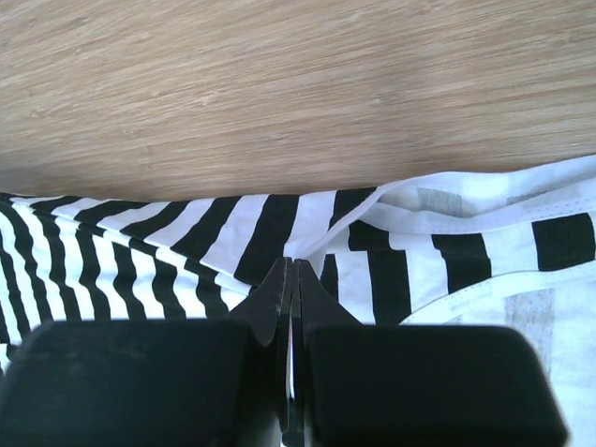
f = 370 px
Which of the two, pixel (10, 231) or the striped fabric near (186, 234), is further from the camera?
Pixel (10, 231).
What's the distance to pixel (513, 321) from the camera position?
About 17.1 centimeters.
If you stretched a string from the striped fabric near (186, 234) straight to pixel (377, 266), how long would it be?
About 11.4 centimeters.
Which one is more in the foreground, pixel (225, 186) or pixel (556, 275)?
Pixel (556, 275).
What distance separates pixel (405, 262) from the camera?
About 18.6 centimeters.
